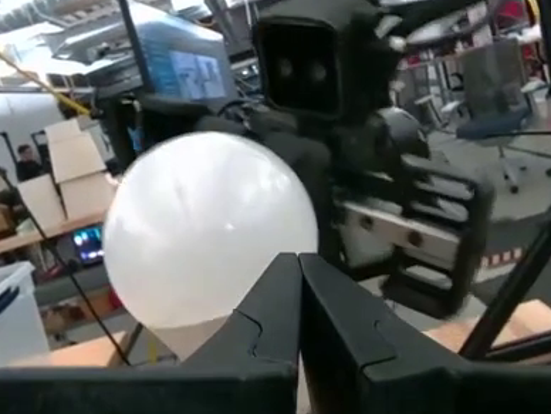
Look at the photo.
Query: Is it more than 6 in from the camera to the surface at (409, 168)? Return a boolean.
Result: True
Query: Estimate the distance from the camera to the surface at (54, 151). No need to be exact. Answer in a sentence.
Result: The surface at (54, 151) sits about 81 in away.
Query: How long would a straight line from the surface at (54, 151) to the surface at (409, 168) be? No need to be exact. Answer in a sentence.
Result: That's roughly 85 in.
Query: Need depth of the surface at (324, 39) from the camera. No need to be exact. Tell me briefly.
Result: 8 in or so.
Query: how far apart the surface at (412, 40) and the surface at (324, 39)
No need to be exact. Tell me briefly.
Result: approx 2 in
